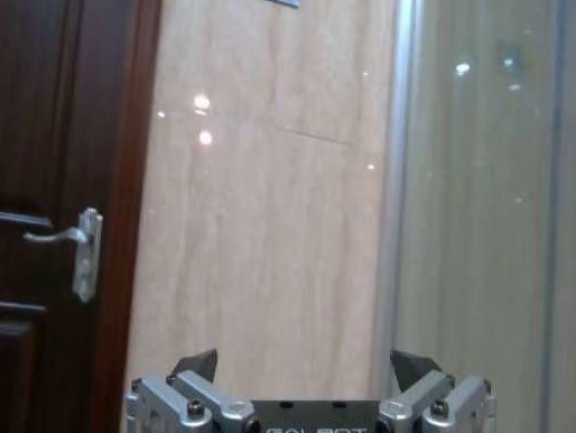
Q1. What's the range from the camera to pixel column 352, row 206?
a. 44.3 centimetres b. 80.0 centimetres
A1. b. 80.0 centimetres

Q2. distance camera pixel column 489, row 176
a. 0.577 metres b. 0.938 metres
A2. a. 0.577 metres

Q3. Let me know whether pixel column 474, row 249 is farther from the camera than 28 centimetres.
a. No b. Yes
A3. b. Yes

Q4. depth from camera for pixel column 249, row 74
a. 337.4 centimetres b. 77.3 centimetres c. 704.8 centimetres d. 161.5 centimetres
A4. b. 77.3 centimetres

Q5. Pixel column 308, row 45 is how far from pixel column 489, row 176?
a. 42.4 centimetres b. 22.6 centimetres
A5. a. 42.4 centimetres

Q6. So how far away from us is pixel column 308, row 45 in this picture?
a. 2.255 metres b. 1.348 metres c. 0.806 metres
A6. c. 0.806 metres

